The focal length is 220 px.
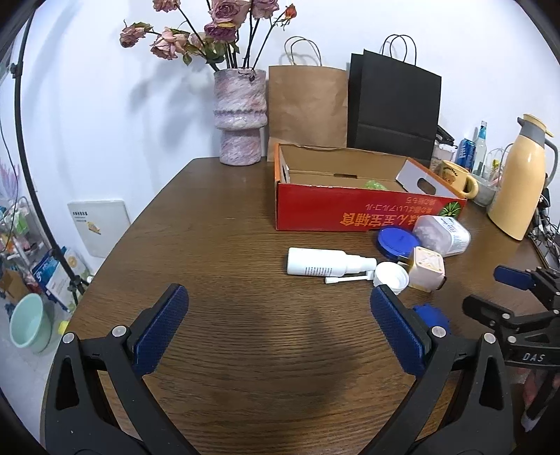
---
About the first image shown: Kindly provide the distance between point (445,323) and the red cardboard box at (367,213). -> 17.5 cm.
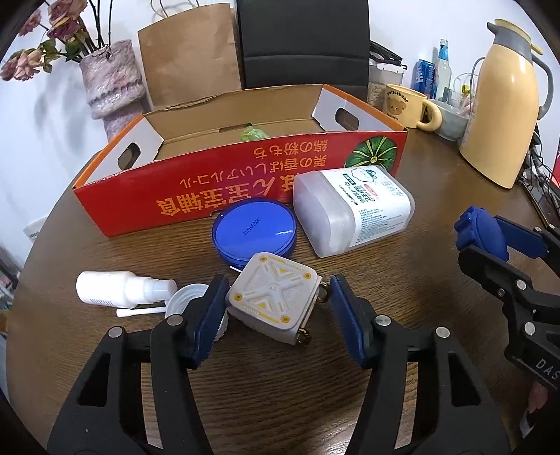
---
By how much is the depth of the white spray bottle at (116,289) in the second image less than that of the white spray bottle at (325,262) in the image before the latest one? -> 9.4 cm.
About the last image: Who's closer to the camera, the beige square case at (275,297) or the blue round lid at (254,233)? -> The beige square case.
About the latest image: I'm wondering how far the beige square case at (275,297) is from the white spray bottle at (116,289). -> 11.5 cm.
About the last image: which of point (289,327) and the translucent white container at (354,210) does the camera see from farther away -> The translucent white container at (354,210).
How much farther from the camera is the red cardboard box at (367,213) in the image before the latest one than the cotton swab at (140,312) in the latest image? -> 15.0 cm.
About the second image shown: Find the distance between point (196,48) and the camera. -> 29.3 cm.
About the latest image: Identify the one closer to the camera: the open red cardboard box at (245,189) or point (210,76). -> The open red cardboard box at (245,189).
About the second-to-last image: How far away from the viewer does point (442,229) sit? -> 23.2 cm.
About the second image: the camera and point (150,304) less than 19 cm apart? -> Yep.
